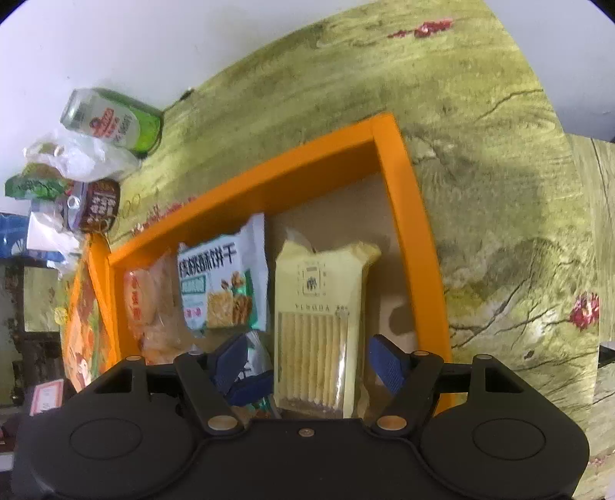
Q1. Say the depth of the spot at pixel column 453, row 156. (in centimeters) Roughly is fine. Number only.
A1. 17

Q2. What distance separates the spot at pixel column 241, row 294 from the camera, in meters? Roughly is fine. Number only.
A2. 0.22

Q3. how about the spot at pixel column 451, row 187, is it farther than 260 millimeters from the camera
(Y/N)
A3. N

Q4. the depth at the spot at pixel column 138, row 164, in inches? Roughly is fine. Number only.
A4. 15

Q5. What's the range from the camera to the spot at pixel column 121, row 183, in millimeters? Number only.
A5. 435

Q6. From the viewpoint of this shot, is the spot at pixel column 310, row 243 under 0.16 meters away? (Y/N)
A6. N

